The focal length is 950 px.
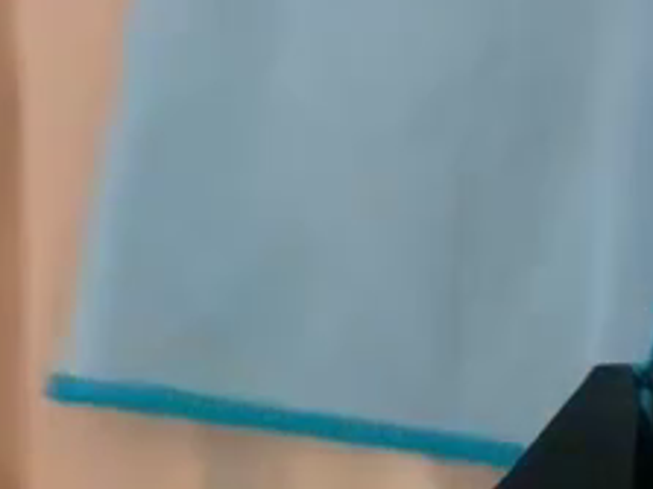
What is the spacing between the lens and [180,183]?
0.757 ft

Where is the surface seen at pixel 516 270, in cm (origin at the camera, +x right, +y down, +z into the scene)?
(4.0, 0.6, 19.7)

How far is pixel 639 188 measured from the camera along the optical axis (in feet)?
0.620

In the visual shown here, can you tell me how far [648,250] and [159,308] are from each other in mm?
110

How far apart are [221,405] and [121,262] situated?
0.042 m

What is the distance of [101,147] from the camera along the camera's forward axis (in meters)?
0.240

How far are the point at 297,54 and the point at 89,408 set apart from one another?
93 millimetres

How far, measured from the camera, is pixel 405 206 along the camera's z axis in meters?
0.209

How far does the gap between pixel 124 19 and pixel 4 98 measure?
36 mm

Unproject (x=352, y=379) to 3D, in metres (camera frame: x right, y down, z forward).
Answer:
(0.006, 0.029, 0.207)

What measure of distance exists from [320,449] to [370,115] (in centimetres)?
7.4

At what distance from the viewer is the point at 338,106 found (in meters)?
0.218

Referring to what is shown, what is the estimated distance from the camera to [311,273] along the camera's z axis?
0.215m

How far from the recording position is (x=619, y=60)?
0.639 ft

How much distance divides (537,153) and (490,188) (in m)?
0.013

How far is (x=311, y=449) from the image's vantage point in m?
0.209

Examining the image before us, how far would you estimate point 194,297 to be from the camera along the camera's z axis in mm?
225

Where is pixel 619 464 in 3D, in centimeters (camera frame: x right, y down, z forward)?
(2.4, 1.8, 7.4)
